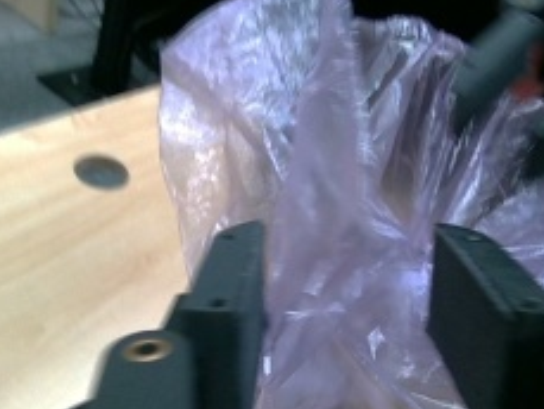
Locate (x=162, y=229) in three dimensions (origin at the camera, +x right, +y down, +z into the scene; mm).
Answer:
(-97, 23, 467)

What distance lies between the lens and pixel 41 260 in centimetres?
40.0

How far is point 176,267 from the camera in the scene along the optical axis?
44.0 centimetres

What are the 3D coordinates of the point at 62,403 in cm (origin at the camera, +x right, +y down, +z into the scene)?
(-13.1, 12.5, 32.4)

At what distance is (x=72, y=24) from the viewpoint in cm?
205.5

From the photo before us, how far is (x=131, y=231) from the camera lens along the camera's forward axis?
453mm

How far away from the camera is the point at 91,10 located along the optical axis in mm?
2098

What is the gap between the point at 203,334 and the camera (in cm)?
7.3

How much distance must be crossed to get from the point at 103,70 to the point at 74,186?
1337mm

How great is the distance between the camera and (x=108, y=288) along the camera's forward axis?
1.313 feet

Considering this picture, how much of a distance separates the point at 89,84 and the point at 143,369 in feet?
5.97

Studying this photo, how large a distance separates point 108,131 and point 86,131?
0.02m

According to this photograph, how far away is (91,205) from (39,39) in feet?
5.50

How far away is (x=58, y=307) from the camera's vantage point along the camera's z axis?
37.4 cm

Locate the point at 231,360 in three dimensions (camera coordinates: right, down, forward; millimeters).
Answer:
(-6, 22, 72)

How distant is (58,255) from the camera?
1.341ft
